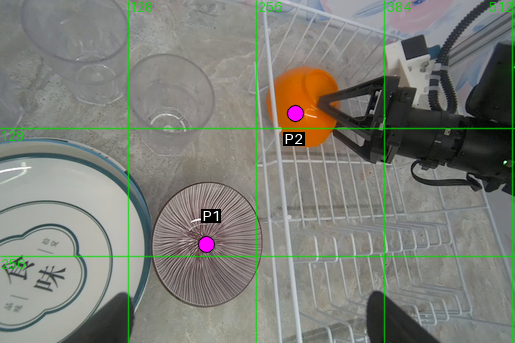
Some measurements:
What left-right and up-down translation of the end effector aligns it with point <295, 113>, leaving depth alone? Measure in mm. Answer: right 63 and up 5
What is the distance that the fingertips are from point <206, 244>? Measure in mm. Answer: 205
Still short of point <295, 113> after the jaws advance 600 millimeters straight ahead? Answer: No
